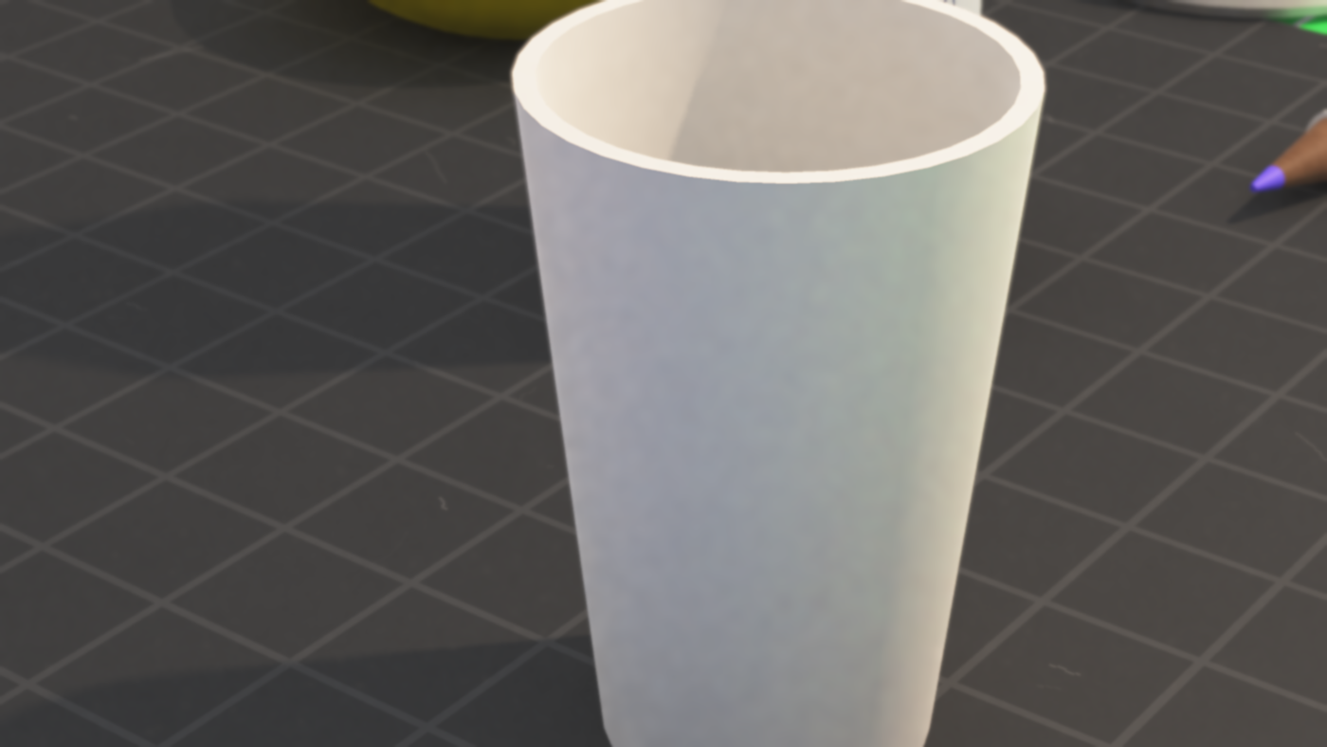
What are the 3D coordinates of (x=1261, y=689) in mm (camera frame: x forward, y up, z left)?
(423, -48, -92)

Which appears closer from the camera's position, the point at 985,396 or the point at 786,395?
the point at 786,395

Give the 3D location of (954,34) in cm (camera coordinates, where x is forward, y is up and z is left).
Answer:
(38.7, 4.7, -4.1)

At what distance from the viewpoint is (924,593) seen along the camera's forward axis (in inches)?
15.21

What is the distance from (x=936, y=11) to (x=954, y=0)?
0.113m

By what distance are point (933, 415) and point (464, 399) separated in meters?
0.155

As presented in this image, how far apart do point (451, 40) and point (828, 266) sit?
0.328 metres

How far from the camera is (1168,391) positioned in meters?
0.506

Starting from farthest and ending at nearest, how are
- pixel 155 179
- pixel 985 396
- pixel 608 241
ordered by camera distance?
pixel 155 179 → pixel 985 396 → pixel 608 241

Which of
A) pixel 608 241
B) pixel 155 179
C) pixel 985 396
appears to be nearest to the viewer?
pixel 608 241

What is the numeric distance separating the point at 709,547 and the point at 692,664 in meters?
0.022

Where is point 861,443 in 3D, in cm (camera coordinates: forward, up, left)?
(36.2, -0.9, -2.6)

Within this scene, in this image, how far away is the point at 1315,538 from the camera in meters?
0.461

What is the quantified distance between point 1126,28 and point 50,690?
34.2 centimetres

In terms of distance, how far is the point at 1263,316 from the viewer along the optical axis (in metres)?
0.532

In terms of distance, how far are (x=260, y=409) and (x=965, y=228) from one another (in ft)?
0.616

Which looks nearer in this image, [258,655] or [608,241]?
[608,241]

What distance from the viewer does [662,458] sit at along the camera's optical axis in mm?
366

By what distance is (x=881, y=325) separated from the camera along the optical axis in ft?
1.156

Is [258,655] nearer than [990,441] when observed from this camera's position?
Yes

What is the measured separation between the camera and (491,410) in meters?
0.500

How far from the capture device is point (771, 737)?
1.276 feet

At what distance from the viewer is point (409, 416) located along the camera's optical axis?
49.8cm
